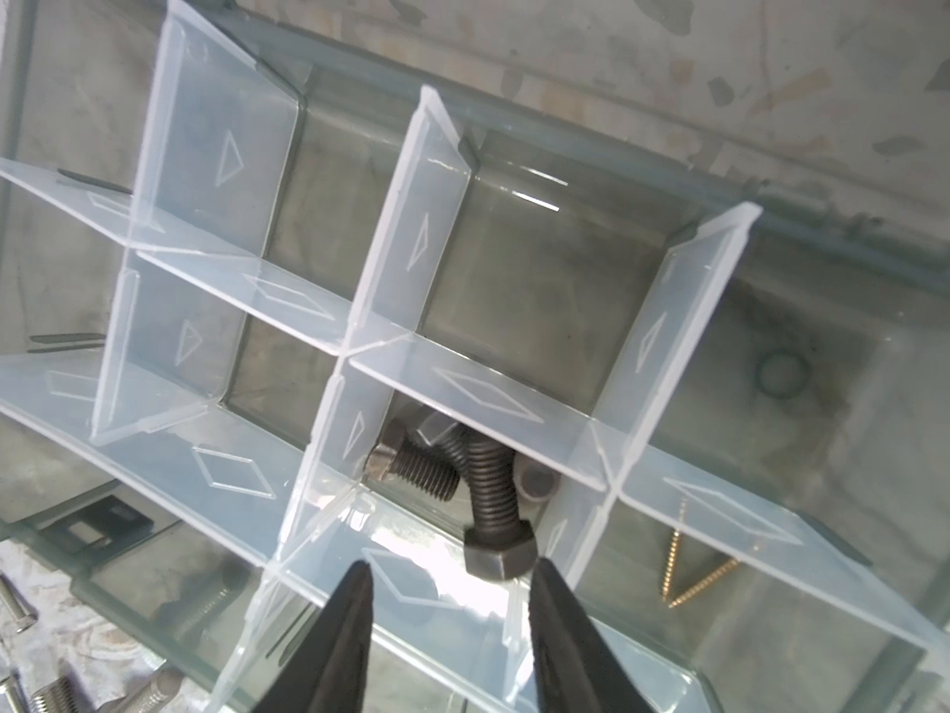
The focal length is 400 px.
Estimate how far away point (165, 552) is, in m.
0.17
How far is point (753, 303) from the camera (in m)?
0.13
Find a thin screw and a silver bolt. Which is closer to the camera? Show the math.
Thin screw: pixel (692, 592), depth ≈ 14.1 cm
Silver bolt: pixel (10, 600), depth ≈ 23.3 cm
Compare the depths: 14.1 < 23.3
Answer: thin screw
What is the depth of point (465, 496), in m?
0.16
